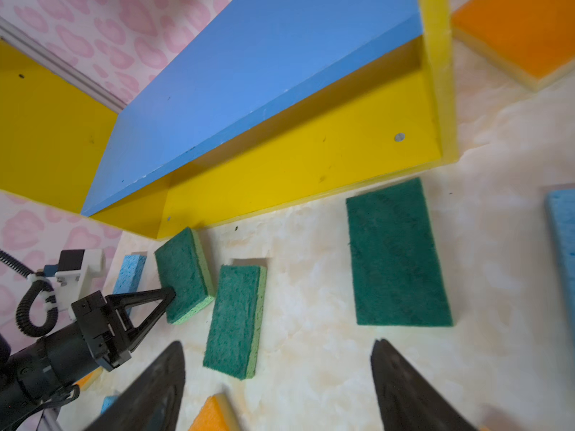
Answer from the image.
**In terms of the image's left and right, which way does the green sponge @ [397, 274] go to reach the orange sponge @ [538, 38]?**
Right

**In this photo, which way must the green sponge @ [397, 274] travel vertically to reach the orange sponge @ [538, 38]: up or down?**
Up

